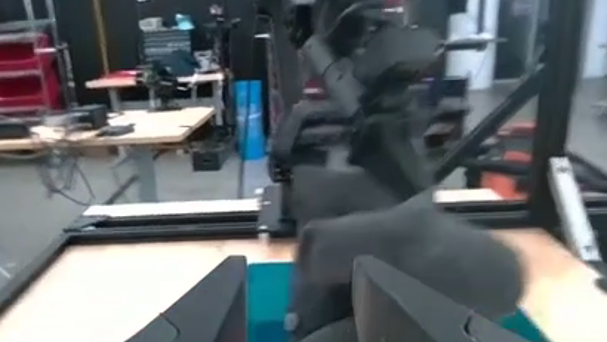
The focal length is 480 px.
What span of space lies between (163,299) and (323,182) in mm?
280

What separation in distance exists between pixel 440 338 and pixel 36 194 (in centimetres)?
415.4

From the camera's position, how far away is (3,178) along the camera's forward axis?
3999mm

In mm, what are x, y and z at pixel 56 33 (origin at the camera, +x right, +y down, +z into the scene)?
(-2474, -1382, 4649)

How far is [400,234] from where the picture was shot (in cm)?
34.6

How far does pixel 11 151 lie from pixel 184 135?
77.8 centimetres

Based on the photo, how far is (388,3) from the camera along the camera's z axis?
1.437ft

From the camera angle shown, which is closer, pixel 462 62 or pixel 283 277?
pixel 283 277

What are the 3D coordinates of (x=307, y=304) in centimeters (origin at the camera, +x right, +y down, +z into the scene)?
(0.2, 10.5, 37.5)

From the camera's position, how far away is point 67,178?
206.7 centimetres

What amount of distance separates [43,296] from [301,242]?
415mm

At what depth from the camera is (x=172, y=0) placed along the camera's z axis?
4.846m

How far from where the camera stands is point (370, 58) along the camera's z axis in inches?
16.84

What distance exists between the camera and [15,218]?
124.93 inches

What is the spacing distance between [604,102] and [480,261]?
17.517 feet

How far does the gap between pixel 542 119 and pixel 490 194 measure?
0.617 ft

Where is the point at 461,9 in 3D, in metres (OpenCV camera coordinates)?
(1.436, -1.481, 4.643)

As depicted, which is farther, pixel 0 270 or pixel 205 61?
pixel 205 61

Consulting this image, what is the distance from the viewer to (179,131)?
2.136 meters

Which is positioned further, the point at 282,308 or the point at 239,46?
the point at 239,46

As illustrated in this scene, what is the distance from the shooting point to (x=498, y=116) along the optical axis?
72.9 centimetres

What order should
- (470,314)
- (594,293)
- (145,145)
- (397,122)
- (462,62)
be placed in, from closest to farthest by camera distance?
(470,314) → (397,122) → (594,293) → (145,145) → (462,62)

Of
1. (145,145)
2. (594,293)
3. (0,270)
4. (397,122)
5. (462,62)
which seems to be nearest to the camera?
(397,122)
